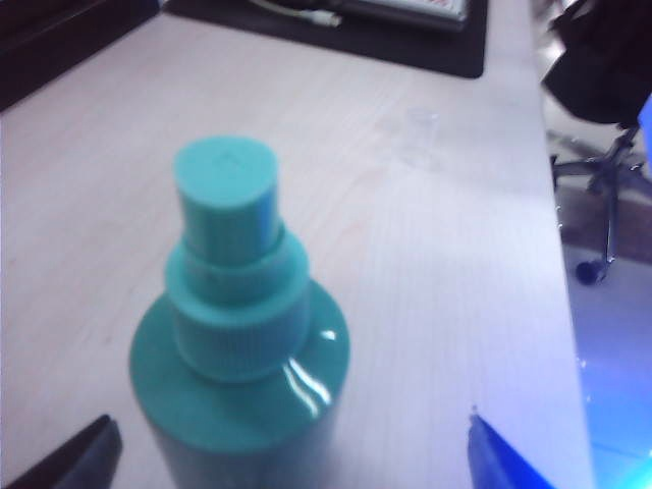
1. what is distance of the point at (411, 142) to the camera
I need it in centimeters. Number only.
27.9
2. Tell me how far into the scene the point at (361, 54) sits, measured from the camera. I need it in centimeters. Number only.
35.4
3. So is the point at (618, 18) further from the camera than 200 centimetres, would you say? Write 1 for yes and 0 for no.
0
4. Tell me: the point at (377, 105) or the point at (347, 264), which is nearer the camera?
point at (347, 264)
